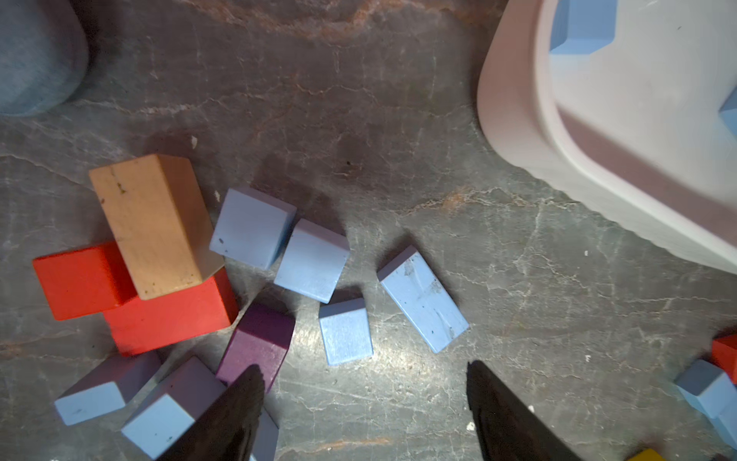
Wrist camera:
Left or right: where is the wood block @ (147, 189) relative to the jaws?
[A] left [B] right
[A]

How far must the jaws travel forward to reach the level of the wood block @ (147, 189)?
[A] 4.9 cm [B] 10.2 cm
[A]

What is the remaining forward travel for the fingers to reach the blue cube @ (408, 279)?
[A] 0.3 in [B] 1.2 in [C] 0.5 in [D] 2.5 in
[D]

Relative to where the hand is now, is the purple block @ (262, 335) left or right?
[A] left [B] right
[A]

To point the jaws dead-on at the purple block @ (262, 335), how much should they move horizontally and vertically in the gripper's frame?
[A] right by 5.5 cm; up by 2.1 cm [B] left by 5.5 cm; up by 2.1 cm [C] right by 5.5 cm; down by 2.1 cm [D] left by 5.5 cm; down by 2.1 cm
[D]

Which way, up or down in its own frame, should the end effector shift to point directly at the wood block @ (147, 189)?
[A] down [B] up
[B]

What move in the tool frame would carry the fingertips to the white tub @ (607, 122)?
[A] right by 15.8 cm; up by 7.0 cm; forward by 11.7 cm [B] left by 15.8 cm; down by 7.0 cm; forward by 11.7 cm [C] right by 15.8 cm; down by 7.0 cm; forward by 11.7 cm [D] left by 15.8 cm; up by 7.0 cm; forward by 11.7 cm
[A]

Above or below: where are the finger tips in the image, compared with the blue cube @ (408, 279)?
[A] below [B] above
[A]

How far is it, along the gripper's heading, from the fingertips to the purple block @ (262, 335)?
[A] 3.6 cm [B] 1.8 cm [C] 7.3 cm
[A]

